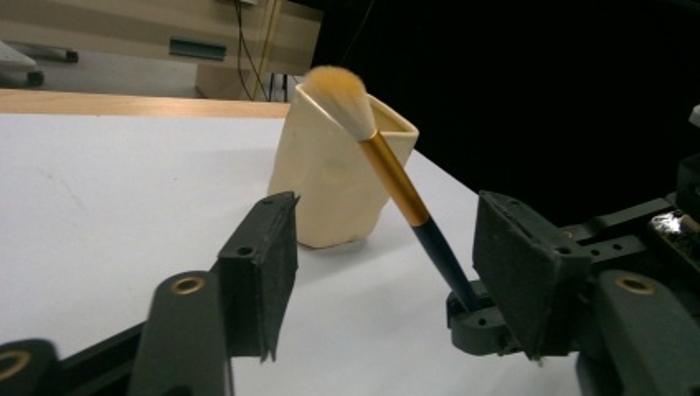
**Question:** So which is further, point [335, 367] or point [283, 119]?
**Answer:** Point [283, 119].

**Question:** Quick one: point [22, 45] or point [349, 179], which is farther out from the camera?
**Answer:** Point [22, 45].

**Question:** quick q: point [264, 60] under 100cm from the cam? Write 1 for yes and 0 for no.
**Answer:** 0

**Question:** Is point [28, 78] further back in the scene than point [471, 350]? Write 1 for yes and 0 for no.
**Answer:** 1

